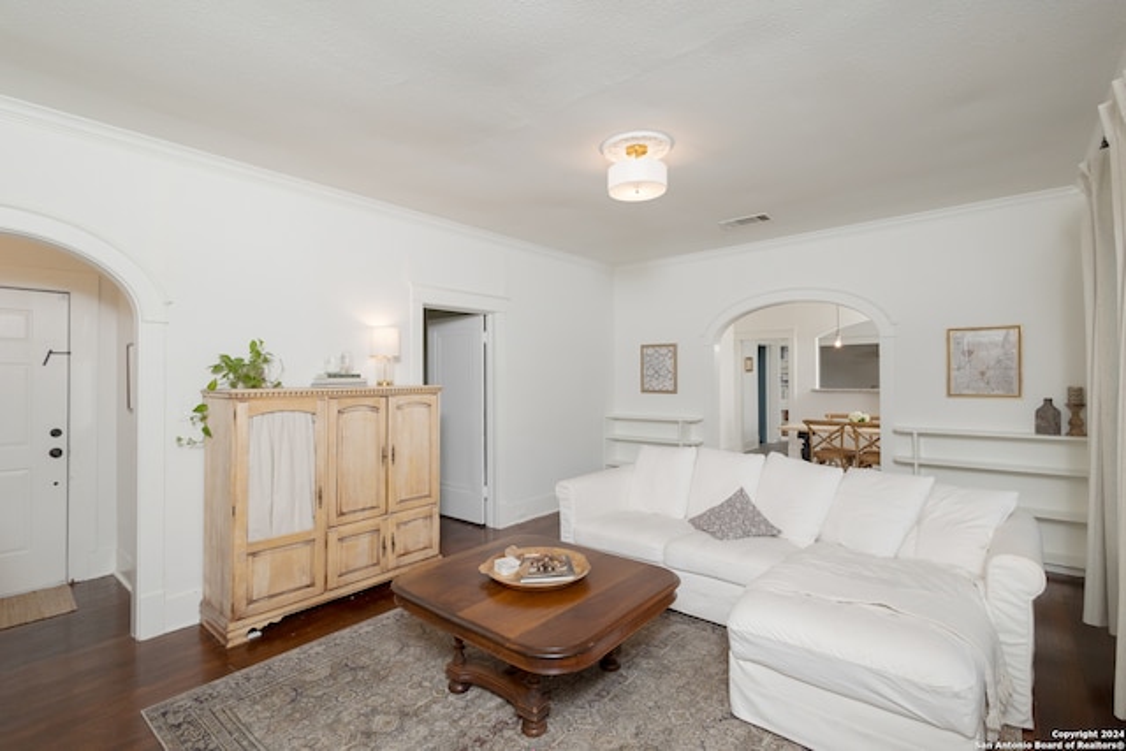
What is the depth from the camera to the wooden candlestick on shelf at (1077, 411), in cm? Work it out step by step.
Edge pixels: (1076, 385), (1076, 436)
Actual size across the line of sight: about 37.0 cm
Size in pixels = 436 - 385 = 51 px
Focal length: about 540 px
Depth = focal length * actual size / size in pixels = 540 * 37.0 / 51 = 391.8 cm
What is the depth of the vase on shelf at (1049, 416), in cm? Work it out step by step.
Edge pixels: (1048, 397), (1048, 436)
Actual size across the line of sight: about 28.7 cm
Size in pixels = 436 - 397 = 39 px
Depth = focal length * actual size / size in pixels = 540 * 28.7 / 39 = 397.4 cm
